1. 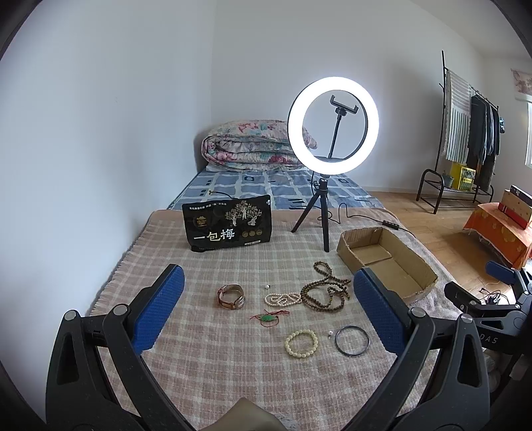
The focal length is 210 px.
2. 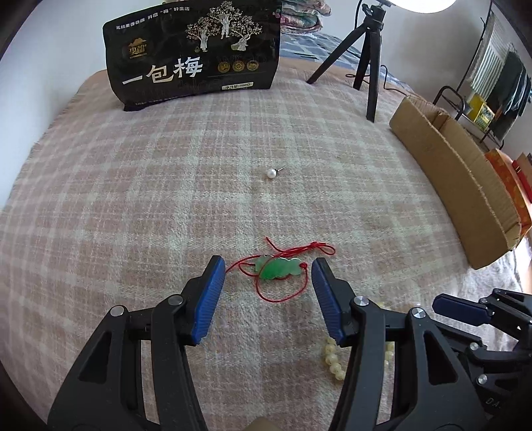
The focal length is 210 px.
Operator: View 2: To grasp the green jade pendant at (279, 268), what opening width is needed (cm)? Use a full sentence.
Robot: The green jade pendant at (279, 268) is approximately 1.4 cm in width.
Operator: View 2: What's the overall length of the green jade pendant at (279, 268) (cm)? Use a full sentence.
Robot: In the real world, the longest dimension of the green jade pendant at (279, 268) is about 3.0 cm.
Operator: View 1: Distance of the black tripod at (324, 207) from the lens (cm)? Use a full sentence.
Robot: The camera's distance to the black tripod at (324, 207) comes out to 55.9 cm.
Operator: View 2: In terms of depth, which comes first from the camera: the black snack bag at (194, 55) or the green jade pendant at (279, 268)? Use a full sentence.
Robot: Of the black snack bag at (194, 55) and the green jade pendant at (279, 268), nearest the camera position is the green jade pendant.
